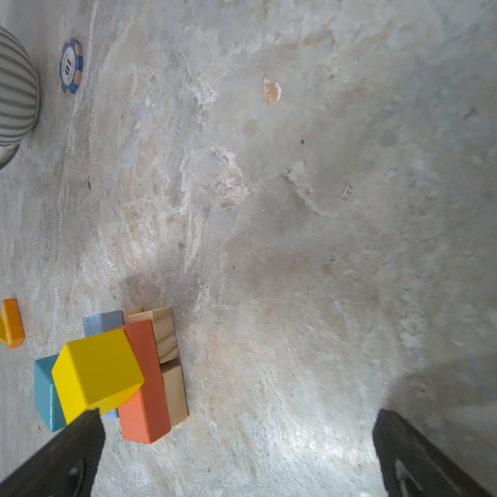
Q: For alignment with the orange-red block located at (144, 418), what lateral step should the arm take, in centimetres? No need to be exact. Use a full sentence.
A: To line the gripper up with the orange-red block located at (144, 418), it needs to move 5 centimetres left.
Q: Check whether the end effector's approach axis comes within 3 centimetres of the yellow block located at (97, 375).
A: No
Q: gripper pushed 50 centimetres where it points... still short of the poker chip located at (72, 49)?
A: No
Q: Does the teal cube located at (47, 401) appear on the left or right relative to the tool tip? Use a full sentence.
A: The teal cube located at (47, 401) is positioned to the gripper's left.
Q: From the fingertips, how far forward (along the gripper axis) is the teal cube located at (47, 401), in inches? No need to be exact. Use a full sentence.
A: For the fingertips to be even with the teal cube located at (47, 401), the arm must advance 2 inches.
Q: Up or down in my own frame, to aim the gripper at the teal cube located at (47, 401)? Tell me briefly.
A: It's down.
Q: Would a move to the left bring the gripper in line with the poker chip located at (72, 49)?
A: Yes
